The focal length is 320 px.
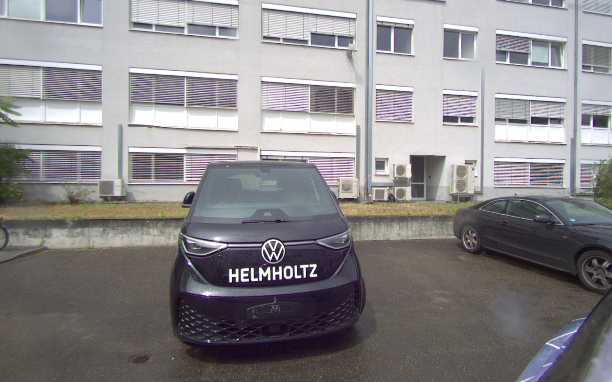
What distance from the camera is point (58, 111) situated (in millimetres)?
12343

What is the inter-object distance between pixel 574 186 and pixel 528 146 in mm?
3372

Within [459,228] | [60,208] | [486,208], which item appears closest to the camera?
[486,208]

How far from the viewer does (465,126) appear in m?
15.3

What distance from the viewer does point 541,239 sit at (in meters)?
5.61

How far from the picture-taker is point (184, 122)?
518 inches

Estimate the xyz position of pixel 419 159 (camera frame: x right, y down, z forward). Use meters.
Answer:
(6.51, -1.51, 17.55)

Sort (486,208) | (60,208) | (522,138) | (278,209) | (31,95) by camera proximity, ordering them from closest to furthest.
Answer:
1. (278,209)
2. (486,208)
3. (60,208)
4. (31,95)
5. (522,138)

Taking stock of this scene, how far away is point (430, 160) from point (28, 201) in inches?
682

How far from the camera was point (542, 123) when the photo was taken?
1620 cm

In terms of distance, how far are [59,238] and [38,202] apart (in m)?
5.75

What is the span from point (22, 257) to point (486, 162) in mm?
17489

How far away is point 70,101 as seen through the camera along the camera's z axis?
12.4 m

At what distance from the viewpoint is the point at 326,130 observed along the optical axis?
560 inches

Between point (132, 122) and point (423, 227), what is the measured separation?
38.0ft

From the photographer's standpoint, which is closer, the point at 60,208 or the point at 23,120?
the point at 60,208

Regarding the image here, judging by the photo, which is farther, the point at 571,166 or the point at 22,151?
the point at 571,166

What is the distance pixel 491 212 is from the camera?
696 centimetres

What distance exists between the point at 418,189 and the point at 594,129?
9.58 metres

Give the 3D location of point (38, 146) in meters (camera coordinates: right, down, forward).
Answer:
(-10.07, -1.52, 12.07)

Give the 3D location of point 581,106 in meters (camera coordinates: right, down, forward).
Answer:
(14.57, -4.08, 16.48)

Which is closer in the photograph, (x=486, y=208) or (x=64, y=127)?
(x=486, y=208)

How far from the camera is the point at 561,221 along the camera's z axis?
5.40 m
